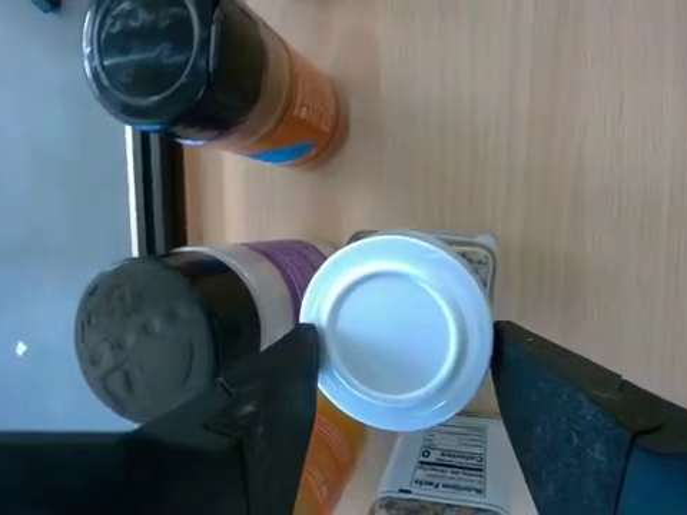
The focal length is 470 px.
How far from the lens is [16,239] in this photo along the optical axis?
1.110ft

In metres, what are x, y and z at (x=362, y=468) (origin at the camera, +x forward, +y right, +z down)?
(0.221, 0.009, 0.101)

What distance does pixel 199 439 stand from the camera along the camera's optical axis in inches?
2.29

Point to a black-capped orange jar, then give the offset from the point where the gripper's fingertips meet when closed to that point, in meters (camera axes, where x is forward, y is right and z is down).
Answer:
(192, 79), offset (0.007, -0.052, -0.064)

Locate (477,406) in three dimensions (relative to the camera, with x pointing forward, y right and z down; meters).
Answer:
(0.203, 0.060, 0.067)

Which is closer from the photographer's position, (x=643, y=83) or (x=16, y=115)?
(x=643, y=83)

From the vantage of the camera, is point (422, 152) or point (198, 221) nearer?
point (422, 152)

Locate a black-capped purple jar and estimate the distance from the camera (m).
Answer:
(150,341), 0.115 m

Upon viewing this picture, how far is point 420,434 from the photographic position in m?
0.178

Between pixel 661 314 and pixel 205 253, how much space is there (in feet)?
0.569

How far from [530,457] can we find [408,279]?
4.1 centimetres

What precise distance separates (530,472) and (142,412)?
3.62 inches

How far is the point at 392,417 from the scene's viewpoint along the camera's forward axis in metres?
0.101

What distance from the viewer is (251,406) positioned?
67 mm

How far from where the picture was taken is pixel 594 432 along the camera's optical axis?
0.063 metres

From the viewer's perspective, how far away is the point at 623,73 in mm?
176

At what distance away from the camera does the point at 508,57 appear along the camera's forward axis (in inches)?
7.41

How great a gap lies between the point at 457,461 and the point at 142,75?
0.496 ft

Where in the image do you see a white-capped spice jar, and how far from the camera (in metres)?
(398, 332), 0.099 metres

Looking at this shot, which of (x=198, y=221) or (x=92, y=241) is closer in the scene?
(x=198, y=221)
